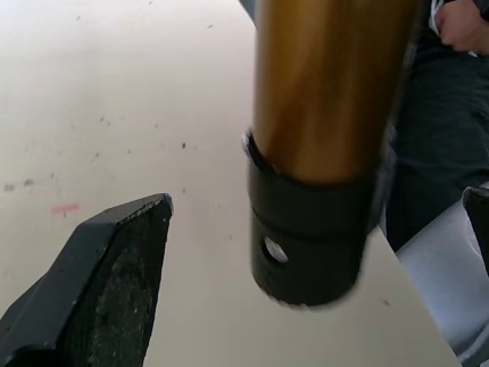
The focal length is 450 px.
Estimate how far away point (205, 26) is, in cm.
34.5
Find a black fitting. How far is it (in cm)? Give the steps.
Pixel: (311, 230)
Edge pixels: (251, 217), (366, 233)
Apparent span = √((366 − 251)² + (233 − 217)²) = 116 px
Real span ≈ 2.4 cm
Depth = focal length × real span ÷ apparent span = 450 × 2.4 ÷ 116 = 9.3 cm
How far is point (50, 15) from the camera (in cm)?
33.5
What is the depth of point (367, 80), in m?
0.072
